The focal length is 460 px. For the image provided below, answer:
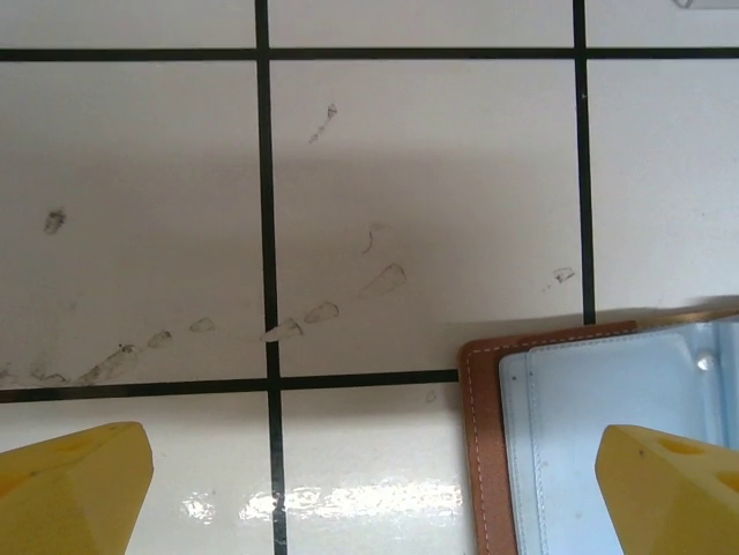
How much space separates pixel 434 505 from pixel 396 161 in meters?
0.11

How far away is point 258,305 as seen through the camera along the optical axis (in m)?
0.14

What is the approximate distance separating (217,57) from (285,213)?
0.169 ft

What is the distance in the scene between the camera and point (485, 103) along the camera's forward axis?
0.14 m

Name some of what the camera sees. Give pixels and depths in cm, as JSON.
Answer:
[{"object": "holder", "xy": [577, 393], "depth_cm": 13.5}]

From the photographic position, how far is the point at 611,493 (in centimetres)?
8.9

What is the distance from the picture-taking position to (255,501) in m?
0.14

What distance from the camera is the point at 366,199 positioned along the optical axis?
0.14m

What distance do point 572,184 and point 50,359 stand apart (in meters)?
0.17

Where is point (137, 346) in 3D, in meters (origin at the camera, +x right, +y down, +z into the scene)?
(-0.069, 0.020, 0.136)

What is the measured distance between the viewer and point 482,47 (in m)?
0.14

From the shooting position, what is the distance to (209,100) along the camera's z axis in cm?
13.7

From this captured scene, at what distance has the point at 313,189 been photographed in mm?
139

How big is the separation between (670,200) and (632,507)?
0.10 m

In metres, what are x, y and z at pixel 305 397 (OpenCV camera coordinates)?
(-0.019, 0.036, 0.139)
